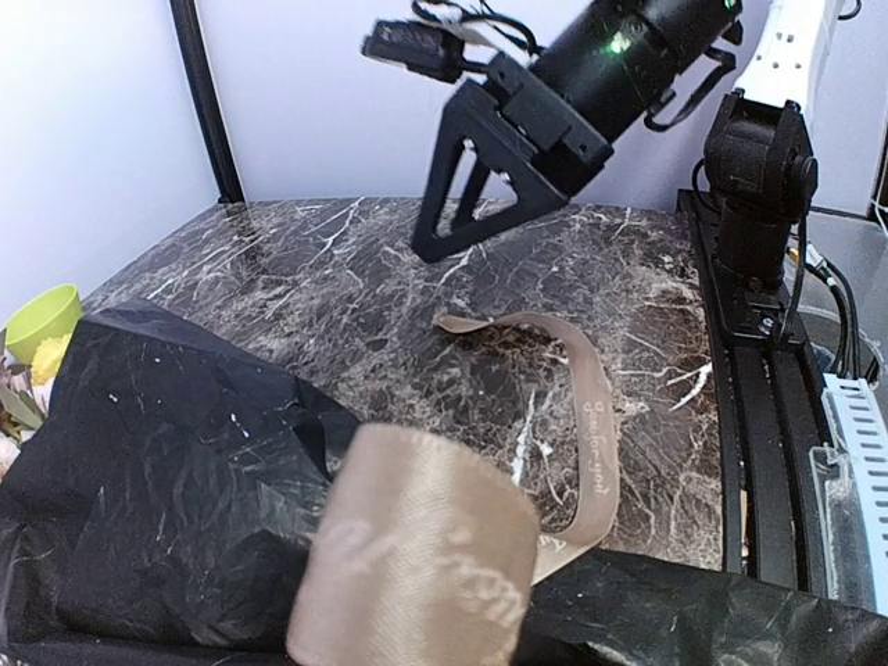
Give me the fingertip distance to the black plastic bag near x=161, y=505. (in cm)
12 centimeters
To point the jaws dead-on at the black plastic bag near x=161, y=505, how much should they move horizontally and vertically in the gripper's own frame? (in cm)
10 centimeters left, then 3 centimeters down
